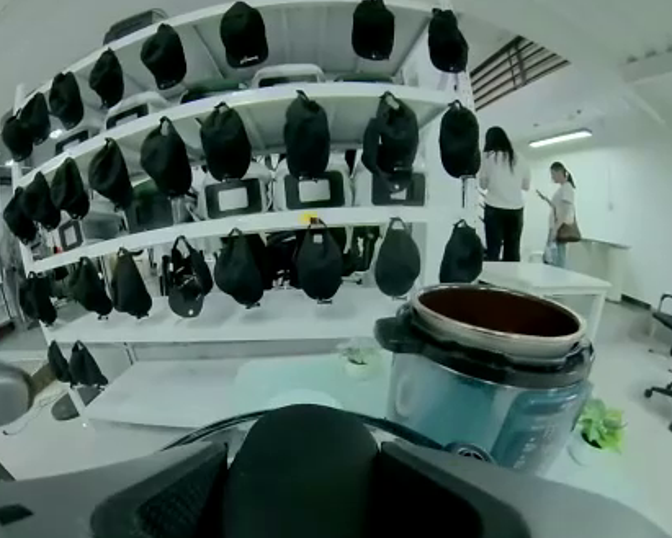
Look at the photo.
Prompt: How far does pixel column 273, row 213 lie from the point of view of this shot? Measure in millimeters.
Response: 797

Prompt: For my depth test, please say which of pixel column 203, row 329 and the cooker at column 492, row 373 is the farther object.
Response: pixel column 203, row 329

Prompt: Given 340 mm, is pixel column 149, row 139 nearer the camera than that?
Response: No

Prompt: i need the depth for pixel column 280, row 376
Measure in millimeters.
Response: 497

